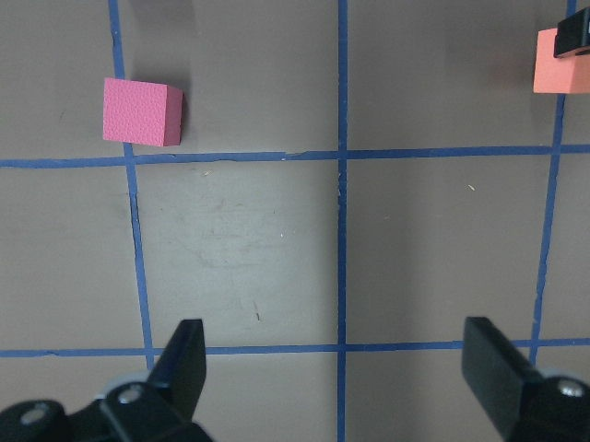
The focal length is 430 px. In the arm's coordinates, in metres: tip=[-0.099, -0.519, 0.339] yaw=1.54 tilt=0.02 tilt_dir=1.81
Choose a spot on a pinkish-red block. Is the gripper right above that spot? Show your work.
Pinkish-red block: at (140, 110)
Where the gripper would land: (313, 193)
Error right in the image ≈ -0.168 m
Error up in the image ≈ 0.092 m
Image right, in the arm's axes = (cos(yaw), sin(yaw)) = (cos(1.54), sin(1.54)) = (0.031, 1.000)
Image up, in the arm's axes = (-sin(yaw), cos(yaw)) = (-1.000, 0.031)
Move = error right · image right + error up · image up = -0.168 · (0.031, 1.000) + 0.092 · (-1.000, 0.031) = (-0.097, -0.165) m
Goal = tip + move = (-0.099, -0.519) + (-0.097, -0.165) = (-0.196, -0.684) m
Distance to move = √((-0.097)² + (-0.165)²) = 0.191 m
Lined up (within 0.02 m)? 0.191 ≥ 0.02, so no
